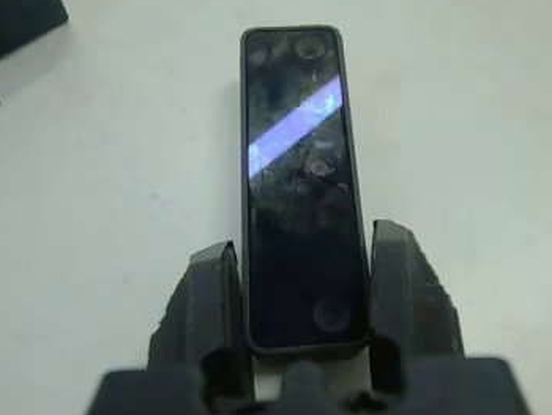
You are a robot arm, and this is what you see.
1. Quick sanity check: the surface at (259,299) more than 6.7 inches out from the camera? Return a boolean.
False
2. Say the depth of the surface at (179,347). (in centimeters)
7.9
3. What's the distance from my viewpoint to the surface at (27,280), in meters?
0.119
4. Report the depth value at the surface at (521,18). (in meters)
0.159
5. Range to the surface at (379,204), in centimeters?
12.6
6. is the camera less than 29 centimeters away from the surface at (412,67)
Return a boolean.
True
